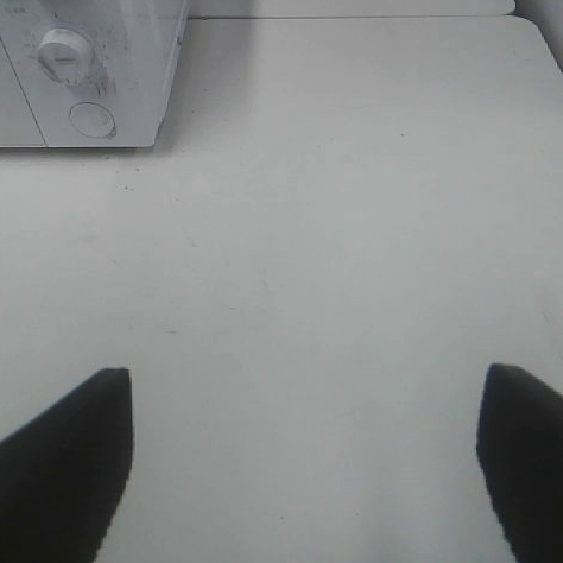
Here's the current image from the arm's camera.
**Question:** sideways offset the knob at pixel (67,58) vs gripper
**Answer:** Left by 16.5 centimetres.

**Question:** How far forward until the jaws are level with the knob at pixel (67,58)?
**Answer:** Roughly 35.6 centimetres.

